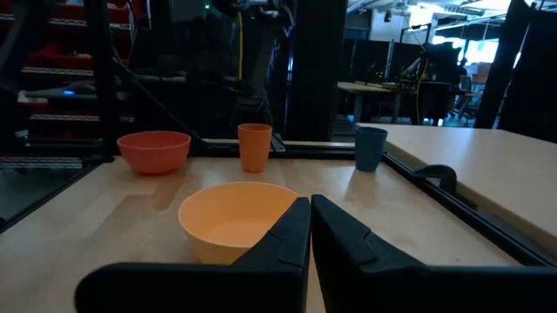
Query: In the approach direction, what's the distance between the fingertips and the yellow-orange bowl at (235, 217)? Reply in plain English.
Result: 278 mm forward.
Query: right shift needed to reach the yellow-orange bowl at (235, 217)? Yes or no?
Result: no
